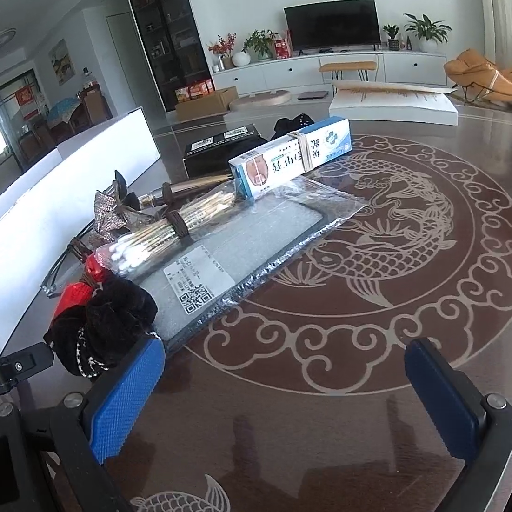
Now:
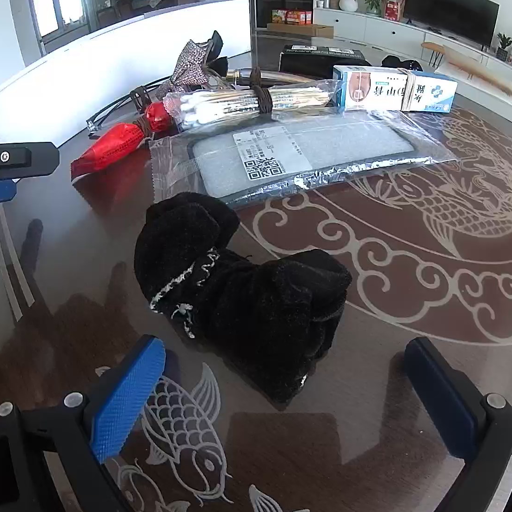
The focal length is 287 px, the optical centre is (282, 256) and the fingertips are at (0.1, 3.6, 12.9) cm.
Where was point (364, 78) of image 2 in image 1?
[259, 161]
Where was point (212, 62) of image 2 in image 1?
[124, 199]
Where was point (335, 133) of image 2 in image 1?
[248, 234]
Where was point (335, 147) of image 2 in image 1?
[250, 250]
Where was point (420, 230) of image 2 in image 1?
[347, 297]
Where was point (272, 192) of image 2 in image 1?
[210, 319]
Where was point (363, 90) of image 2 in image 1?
[263, 172]
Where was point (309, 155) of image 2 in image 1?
[229, 269]
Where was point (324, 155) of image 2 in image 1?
[243, 263]
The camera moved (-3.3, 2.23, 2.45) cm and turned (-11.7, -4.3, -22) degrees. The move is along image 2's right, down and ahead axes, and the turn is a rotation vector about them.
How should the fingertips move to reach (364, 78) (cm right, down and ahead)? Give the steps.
Same point in image 1: (259, 161)
Lens distortion: too large to triangulate
Estimated depth ≈ 21.8 cm
Right of the camera ≈ 7.5 cm
Down from the camera ≈ -16.3 cm
From the fingertips = (right, down, depth) − fingertips = (7.5, -16.3, 21.8) − (0.1, 3.6, 12.9) = (7.4, -19.9, 8.9) cm
Would the fingertips close on that exact spot? no
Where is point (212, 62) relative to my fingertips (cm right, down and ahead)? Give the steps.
Same point in image 1: (124, 199)
Lens distortion: too large to triangulate
Estimated depth ≈ 20.4 cm
Right of the camera ≈ -6.2 cm
Down from the camera ≈ -17.0 cm
From the fingertips = (right, down, depth) − fingertips = (-6.2, -17.0, 20.4) − (0.1, 3.6, 12.9) = (-6.3, -20.6, 7.5) cm
Would the fingertips close on that exact spot? no
